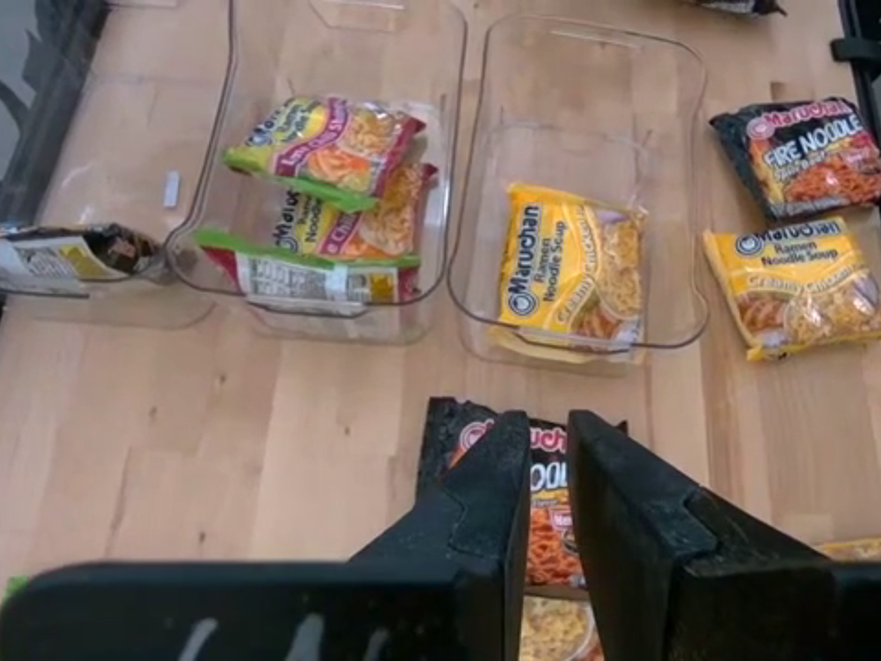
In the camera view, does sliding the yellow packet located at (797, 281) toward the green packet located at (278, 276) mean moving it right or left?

left

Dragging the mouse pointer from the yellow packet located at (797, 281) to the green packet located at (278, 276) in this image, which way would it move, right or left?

left

